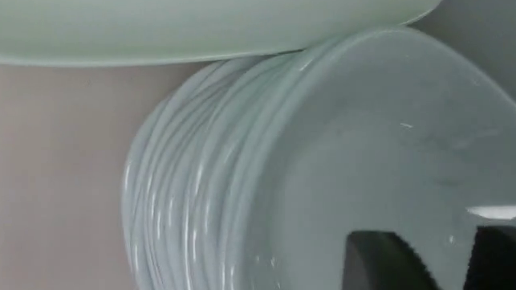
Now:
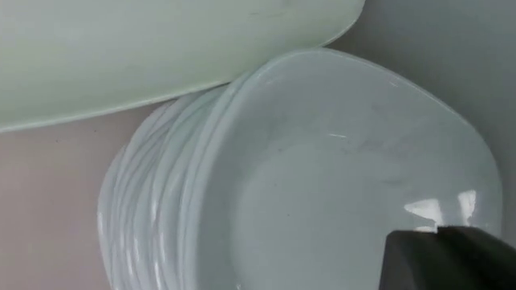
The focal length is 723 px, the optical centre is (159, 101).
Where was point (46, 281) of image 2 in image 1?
[59, 229]
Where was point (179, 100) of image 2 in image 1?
[234, 61]
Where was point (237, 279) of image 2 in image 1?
[275, 262]
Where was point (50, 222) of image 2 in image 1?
[71, 168]
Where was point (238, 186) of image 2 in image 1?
[290, 163]
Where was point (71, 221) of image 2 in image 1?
[93, 170]
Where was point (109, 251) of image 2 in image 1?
[134, 209]
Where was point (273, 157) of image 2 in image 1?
[329, 137]
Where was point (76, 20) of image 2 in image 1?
out of view
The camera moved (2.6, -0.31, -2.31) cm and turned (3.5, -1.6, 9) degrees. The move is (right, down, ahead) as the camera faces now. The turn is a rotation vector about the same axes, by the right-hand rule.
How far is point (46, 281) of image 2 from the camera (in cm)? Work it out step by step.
Match in image 1: (59, 229)
Lens distortion: small
With the camera's turn undone = (59, 229) rotated by (-3.5, 1.6, -9) degrees = (103, 287)
Parallax in x = 103 - 46 = 57 px
Pixels from centre = 103 - 159 = -56 px
Depth = (focal length * move right - pixels from centre * move ahead) / parallax = (723 * 2.6 - (-56) * (-2.31)) / 57 = (1879.8 - 129.36) / 57 = 1750.44 / 57 = 30.7 cm
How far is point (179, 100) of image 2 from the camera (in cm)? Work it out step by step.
Match in image 1: (234, 61)
Lens distortion: small
With the camera's turn undone = (234, 61) rotated by (-3.5, 1.6, -9) degrees = (250, 92)
Parallax in x = 250 - 179 = 71 px
Pixels from centre = 250 - 159 = 91 px
Depth = (focal length * move right - pixels from centre * move ahead) / parallax = (723 * 2.6 - 91 * (-2.31)) / 71 = (1879.8 - (-210.21)) / 71 = 2090.01 / 71 = 29.4 cm
